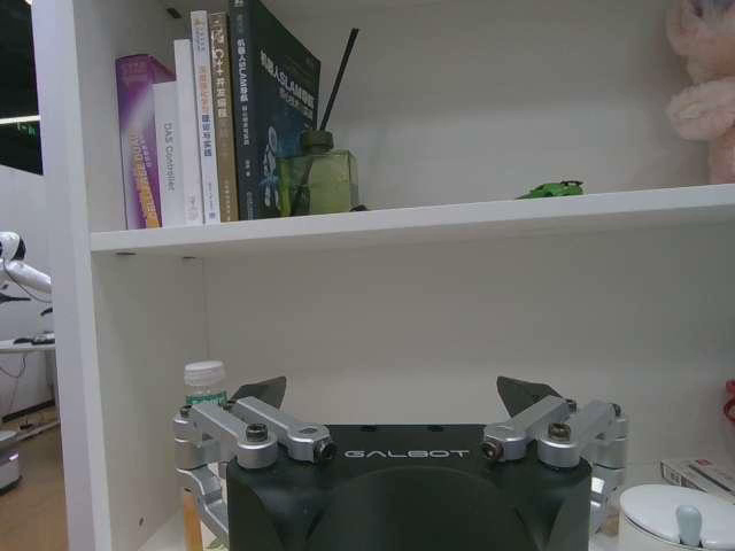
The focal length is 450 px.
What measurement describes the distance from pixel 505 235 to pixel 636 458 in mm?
365

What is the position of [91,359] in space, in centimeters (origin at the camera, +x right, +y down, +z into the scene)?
(-27.8, 7.8, 45.1)

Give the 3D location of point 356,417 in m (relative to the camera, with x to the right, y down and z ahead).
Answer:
(-0.017, 0.200, 0.666)

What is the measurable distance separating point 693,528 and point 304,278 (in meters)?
0.510

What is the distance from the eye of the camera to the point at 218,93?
484 millimetres

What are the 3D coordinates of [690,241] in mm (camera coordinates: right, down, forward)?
(438, -55, 607)

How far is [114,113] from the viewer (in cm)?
49.8

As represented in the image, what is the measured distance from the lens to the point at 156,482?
1.751 feet

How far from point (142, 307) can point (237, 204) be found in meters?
0.173

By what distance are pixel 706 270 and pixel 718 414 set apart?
0.648 ft

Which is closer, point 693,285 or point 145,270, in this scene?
point 145,270

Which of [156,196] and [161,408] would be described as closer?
[156,196]

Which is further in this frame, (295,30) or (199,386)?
(295,30)

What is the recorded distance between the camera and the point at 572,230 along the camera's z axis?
1.776ft

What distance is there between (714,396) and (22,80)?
6.990m

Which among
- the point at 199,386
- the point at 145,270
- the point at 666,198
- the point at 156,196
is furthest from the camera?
the point at 145,270

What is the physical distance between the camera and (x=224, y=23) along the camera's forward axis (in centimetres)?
48.2

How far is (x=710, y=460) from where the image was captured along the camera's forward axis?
0.601 metres

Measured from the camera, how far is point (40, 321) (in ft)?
12.053

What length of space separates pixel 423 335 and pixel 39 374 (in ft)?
13.984

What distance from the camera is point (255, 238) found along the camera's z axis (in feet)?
1.424

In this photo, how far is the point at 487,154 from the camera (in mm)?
635

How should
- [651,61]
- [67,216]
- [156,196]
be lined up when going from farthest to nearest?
1. [67,216]
2. [651,61]
3. [156,196]
